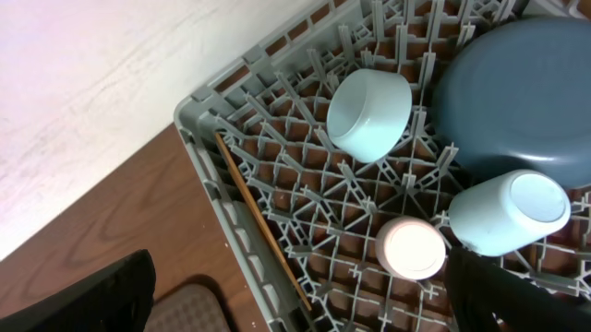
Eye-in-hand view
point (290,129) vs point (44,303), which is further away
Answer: Point (290,129)
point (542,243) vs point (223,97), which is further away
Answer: Point (223,97)
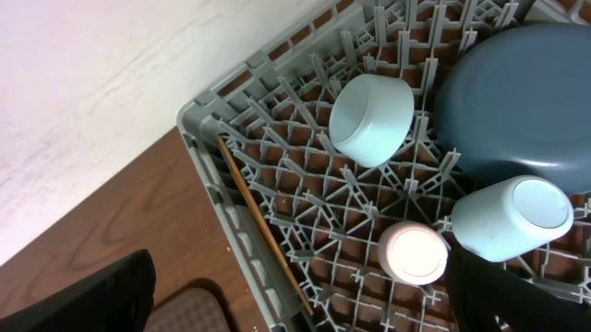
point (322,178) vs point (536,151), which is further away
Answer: Point (322,178)
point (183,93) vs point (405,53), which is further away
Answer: Point (183,93)
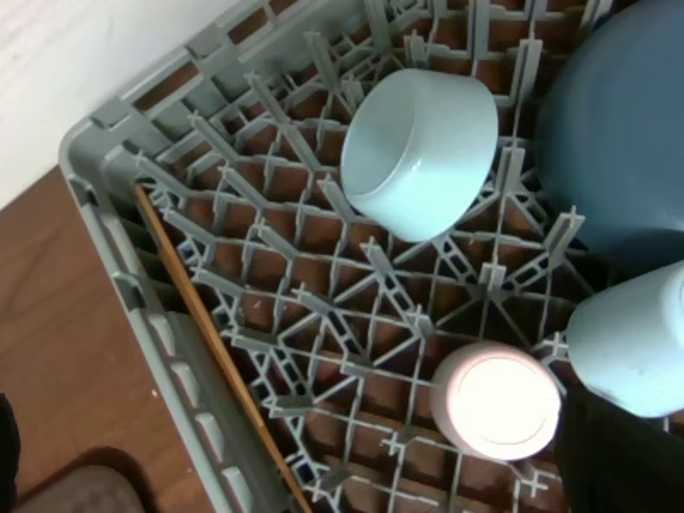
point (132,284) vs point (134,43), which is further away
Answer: Point (134,43)
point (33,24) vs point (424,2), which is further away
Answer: Point (424,2)
